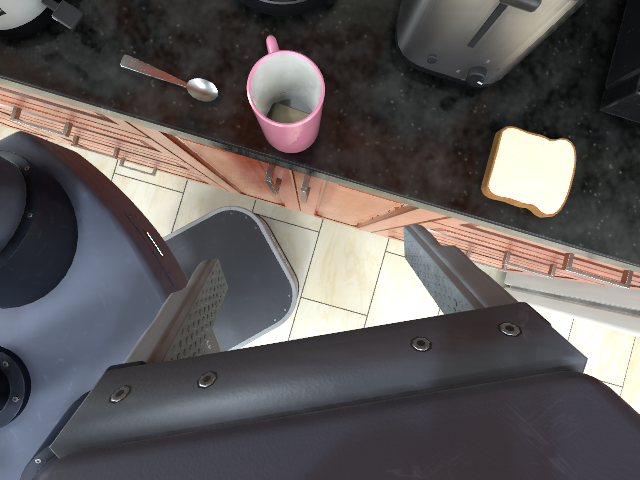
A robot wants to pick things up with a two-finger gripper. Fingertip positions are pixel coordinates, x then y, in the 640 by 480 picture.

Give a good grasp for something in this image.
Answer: [[257, 128], [323, 120]]

